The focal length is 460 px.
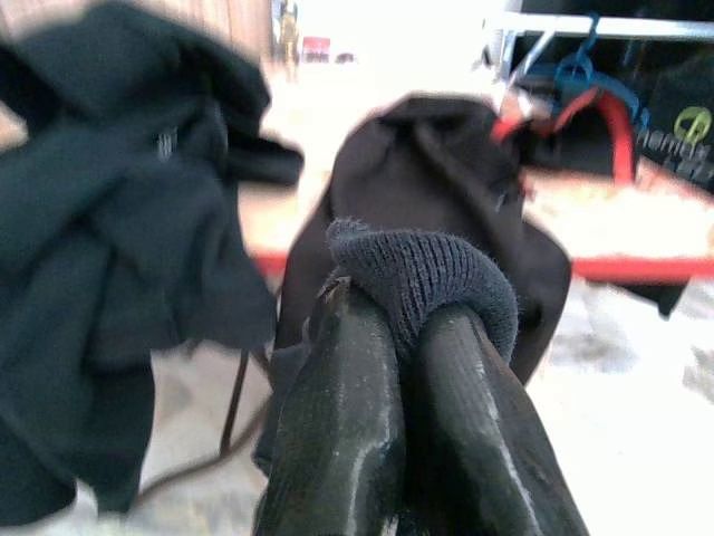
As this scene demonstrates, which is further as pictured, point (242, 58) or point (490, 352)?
point (242, 58)

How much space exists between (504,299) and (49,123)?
32.8 centimetres

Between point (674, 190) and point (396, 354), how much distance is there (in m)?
0.443

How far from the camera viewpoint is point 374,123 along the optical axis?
372mm

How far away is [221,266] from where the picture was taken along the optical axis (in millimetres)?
258

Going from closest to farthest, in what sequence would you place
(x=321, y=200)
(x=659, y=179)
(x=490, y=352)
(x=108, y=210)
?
(x=490, y=352) < (x=108, y=210) < (x=321, y=200) < (x=659, y=179)

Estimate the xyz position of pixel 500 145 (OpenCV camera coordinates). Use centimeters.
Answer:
(10.9, -9.9, 36.7)

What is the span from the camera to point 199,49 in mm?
316

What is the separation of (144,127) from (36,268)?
0.399 ft

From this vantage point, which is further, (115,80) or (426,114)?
(426,114)

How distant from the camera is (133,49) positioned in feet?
0.934

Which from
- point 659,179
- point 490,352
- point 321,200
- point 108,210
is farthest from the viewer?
point 659,179

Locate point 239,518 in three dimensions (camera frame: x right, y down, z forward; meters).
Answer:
(-0.232, 0.463, 0.838)

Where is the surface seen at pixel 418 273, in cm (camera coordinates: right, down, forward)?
(0.8, 0.1, 7.0)

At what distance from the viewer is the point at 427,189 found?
1.076 feet

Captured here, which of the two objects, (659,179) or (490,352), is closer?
(490,352)

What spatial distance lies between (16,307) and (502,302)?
9.93 inches

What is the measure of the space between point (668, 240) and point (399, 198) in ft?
0.627

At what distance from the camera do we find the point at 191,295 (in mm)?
252

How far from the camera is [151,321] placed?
0.248 meters

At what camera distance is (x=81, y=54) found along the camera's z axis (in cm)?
26.9

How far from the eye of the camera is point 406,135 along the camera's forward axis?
37.5 centimetres

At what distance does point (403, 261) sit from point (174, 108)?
30.4 cm
